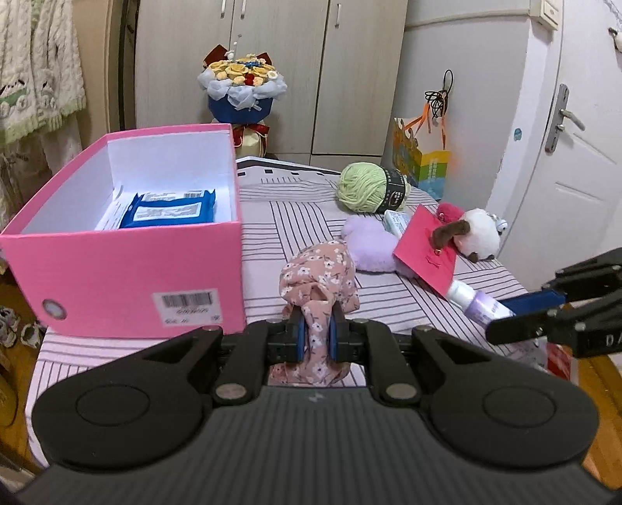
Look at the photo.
The segment joining the spot at (180, 320) and the floral cloth seen at (321, 284) has a length of 0.13 m.
The spot at (376, 323) and the spot at (341, 349) are 0.02 m apart.
In camera coordinates, the floral cloth seen at (321, 284) has a depth of 0.14 m.
Between the spot at (536, 177) and the spot at (458, 112), the lens is nearest to the spot at (536, 177).
